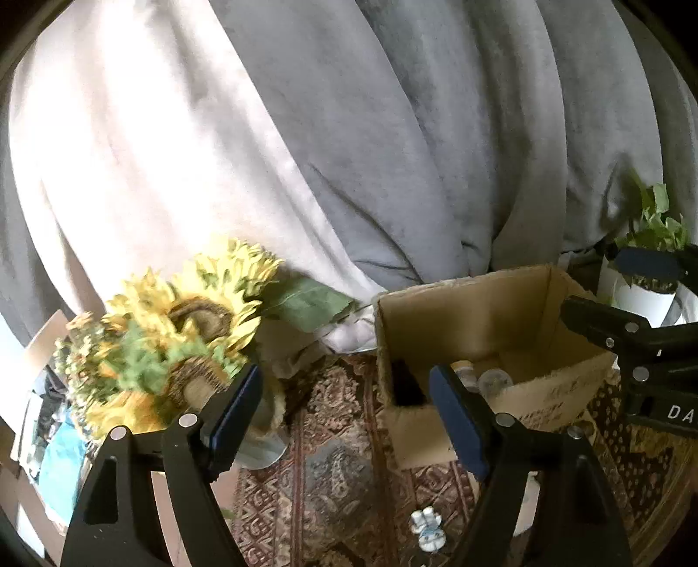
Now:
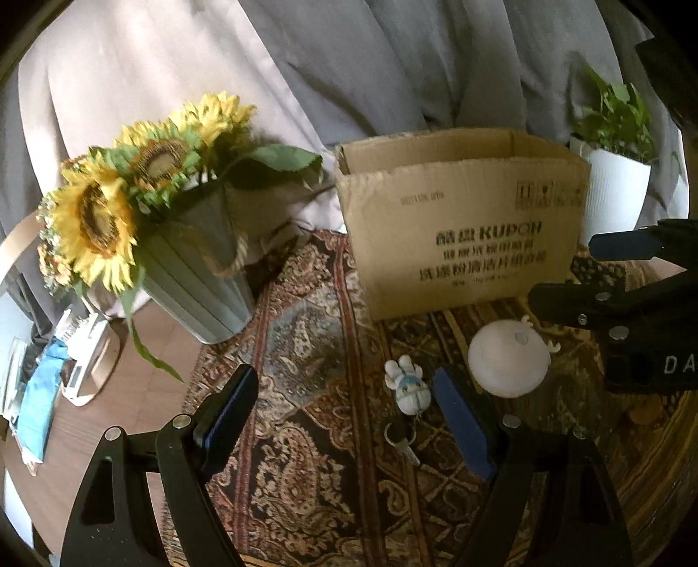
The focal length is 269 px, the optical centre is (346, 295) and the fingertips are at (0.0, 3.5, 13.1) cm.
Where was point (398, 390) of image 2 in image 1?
[421, 537]
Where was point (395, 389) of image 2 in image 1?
[418, 534]
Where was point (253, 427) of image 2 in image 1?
[301, 551]
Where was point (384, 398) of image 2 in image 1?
[409, 536]
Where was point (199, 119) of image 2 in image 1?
[219, 288]
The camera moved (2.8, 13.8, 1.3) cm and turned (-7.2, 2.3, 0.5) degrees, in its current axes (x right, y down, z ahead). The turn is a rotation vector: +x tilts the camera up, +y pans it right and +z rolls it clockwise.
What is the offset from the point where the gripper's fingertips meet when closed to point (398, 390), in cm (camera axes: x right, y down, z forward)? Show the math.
Match in image 1: (421, 537)
Lens distortion: too large to triangulate
Estimated depth ≈ 18.8 cm
Right of the camera ≈ 3.9 cm
Down from the camera ≈ 7.0 cm
Offset = (right, down, depth) - fingertips = (3.9, 7.0, 18.8) - (0.0, 3.5, 13.1) = (3.9, 3.5, 5.7) cm
Between the fingers? no
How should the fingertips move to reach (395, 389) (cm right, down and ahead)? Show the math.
Match in image 1: (418, 534)
Lens distortion: too large to triangulate
Estimated depth ≈ 19.8 cm
Right of the camera ≈ 3.8 cm
Down from the camera ≈ 7.3 cm
Offset = (right, down, depth) - fingertips = (3.8, 7.3, 19.8) - (0.0, 3.5, 13.1) = (3.8, 3.8, 6.7) cm
Between the fingers? no
